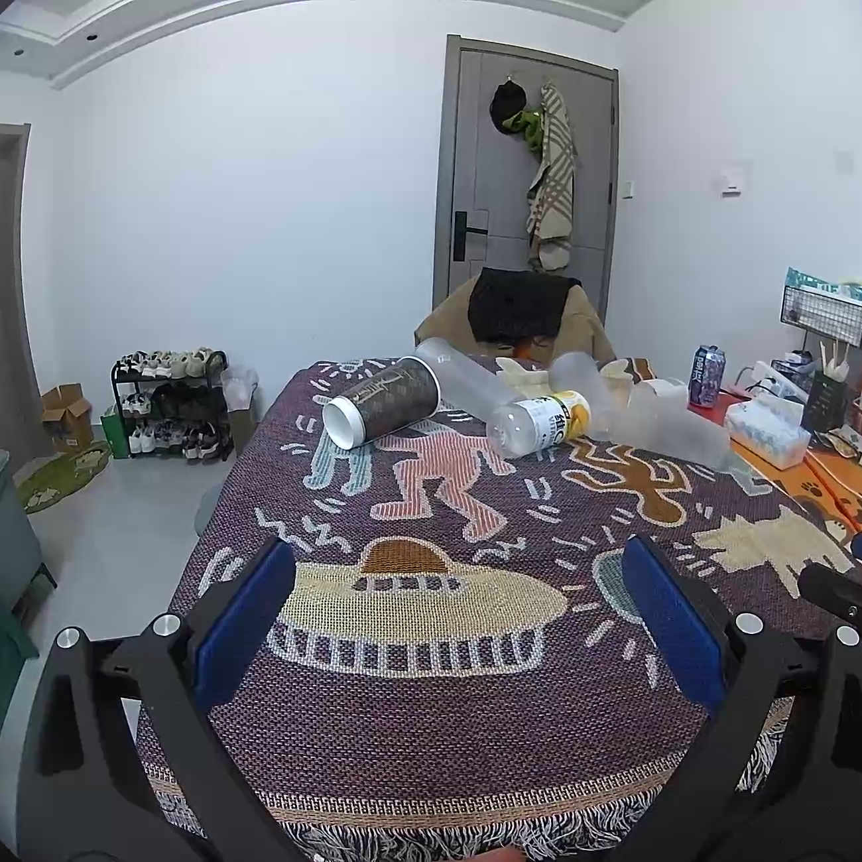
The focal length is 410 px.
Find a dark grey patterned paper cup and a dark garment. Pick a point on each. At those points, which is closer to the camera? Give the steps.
Dark grey patterned paper cup: at (398, 396), depth ≈ 48.7 cm
Dark garment: at (509, 306), depth ≈ 116.2 cm
Depths: 48.7 < 116.2
Closer: dark grey patterned paper cup
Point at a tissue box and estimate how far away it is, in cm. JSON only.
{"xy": [778, 441], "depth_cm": 47.0}
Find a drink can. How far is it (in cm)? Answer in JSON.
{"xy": [708, 366], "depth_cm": 65.1}
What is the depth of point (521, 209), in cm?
171.3
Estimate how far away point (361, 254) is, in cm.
170.4
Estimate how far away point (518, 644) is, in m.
0.245
